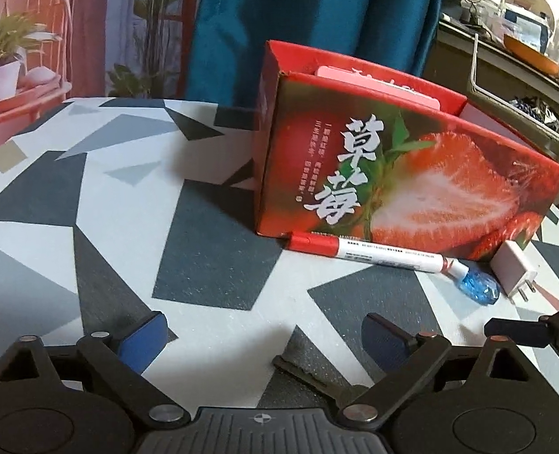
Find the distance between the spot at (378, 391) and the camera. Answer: I'd say 6.7cm.
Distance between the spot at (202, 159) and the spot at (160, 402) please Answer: Straight line: 31.3cm.
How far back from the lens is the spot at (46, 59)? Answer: Close to 56.7cm.
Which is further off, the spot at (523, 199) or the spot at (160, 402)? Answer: The spot at (523, 199), I'd say.
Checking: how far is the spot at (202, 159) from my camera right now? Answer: The spot at (202, 159) sits about 34.8cm away.
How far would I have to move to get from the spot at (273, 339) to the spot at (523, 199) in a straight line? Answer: Roughly 26.5cm.
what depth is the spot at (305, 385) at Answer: Close to 16.7cm.
